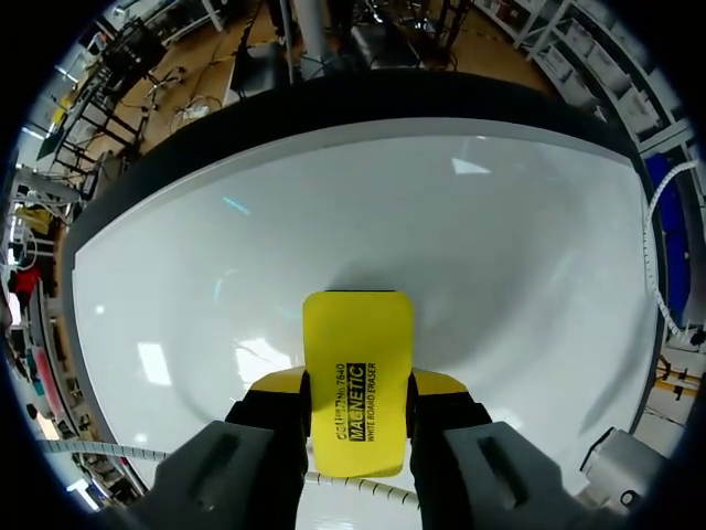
Input: Which sits in front relative to the camera, point (x=421, y=200) or the yellow eraser near (x=359, y=370)?
Output: The yellow eraser near (x=359, y=370) is the nearer one.
Input: Point (x=335, y=267) — depth (mm)?
Output: The depth is 127 mm.
Input: depth of point (x=328, y=275)
Give it in mm.
Output: It's 127 mm away.
Input: What's the camera depth reading for point (x=471, y=387) (mm)?
Output: The camera is 122 mm from point (x=471, y=387).
Input: Estimate the camera's range to point (x=189, y=281). Give it in mm.
Output: Approximately 128 mm.
